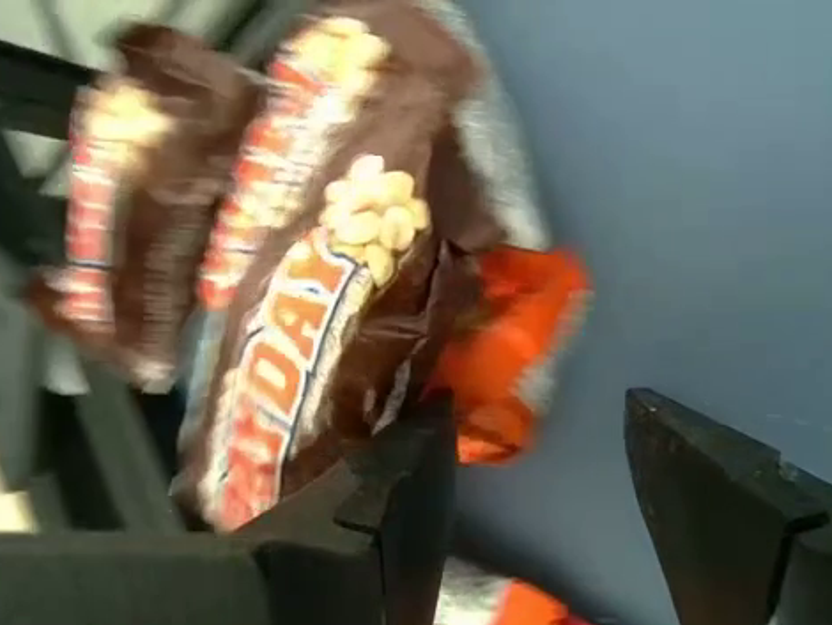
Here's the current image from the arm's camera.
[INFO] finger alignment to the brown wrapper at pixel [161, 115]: 7.3 cm to the left and 5.6 cm up
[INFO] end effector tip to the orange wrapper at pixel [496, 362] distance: 1.7 cm
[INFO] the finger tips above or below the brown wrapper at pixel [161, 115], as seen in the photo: below
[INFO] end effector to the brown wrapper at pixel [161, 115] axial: 2.0 cm
